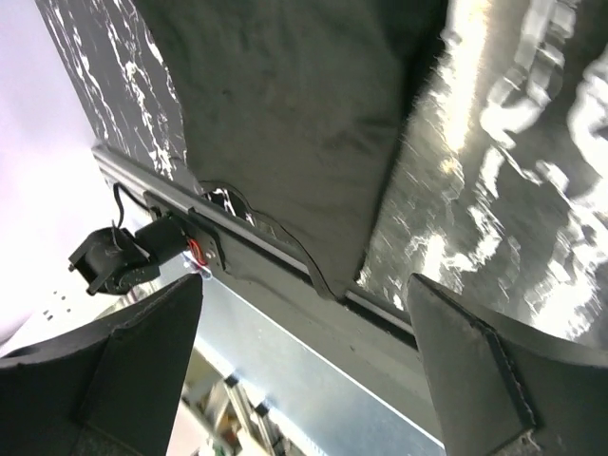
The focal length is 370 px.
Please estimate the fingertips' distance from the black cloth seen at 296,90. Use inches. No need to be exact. 7
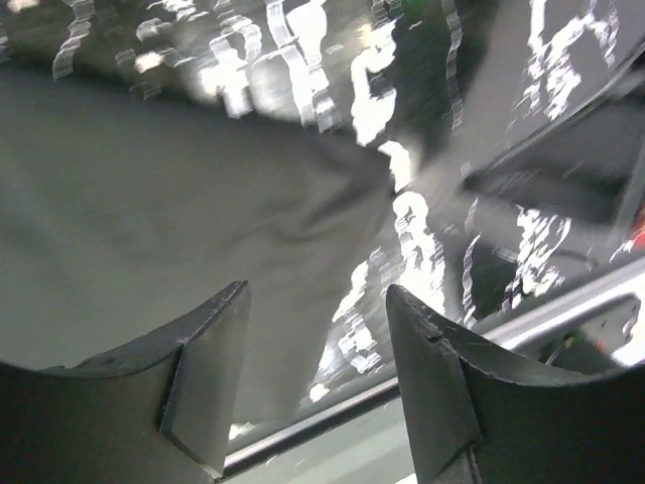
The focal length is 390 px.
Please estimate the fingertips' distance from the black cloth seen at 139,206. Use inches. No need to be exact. 5
